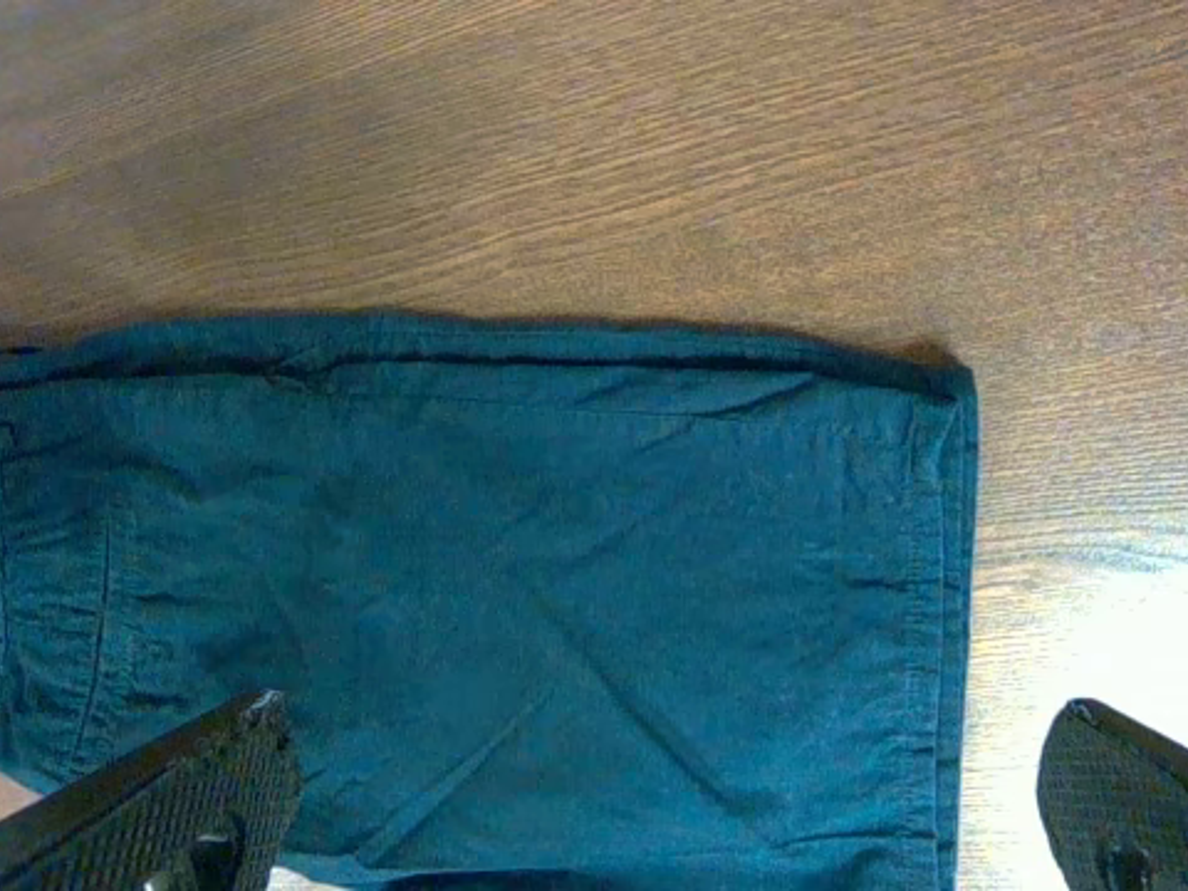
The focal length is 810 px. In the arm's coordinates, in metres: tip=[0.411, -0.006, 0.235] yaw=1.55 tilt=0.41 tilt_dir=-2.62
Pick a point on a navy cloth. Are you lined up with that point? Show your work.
Navy cloth: pixel (572, 548)
Spot straight below the gripper: (799, 484)
Error right in the picture ~ -0.098 m
Error up in the picture ~ -0.032 m
Picture right, in the arm's axes = (cos(yaw), sin(yaw)) = (cos(1.55), sin(1.55)) = (0.021, 1.000)
Picture up, in the arm's axes = (-sin(yaw), cos(yaw)) = (-1.000, 0.021)
Move = error right * picture right + error up * picture up = -0.098 * (0.021, 1.000) + (-0.032) * (-1.000, 0.021) = (0.030, -0.099) m
Target = tip + move = (0.411, -0.006) + (0.030, -0.099) = (0.441, -0.105) m
Distance to move = sqrt(0.030**2 + (-0.099)**2) = 0.103 m
Lined up (within 0.02 m)? 0.103 >= 0.02, so no
